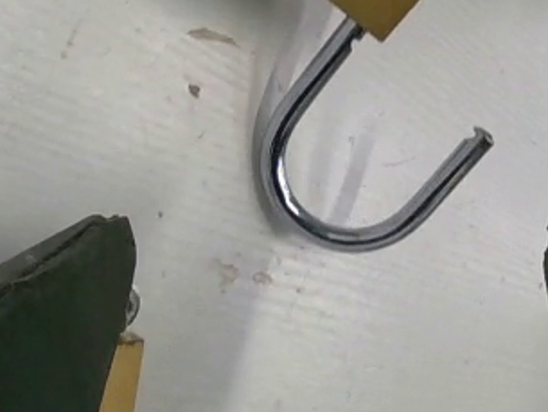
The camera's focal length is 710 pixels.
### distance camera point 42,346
Roughly 112 mm

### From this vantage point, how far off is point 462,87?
Roughly 266 mm

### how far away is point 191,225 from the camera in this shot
Roughly 200 mm

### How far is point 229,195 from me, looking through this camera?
Roughly 207 mm

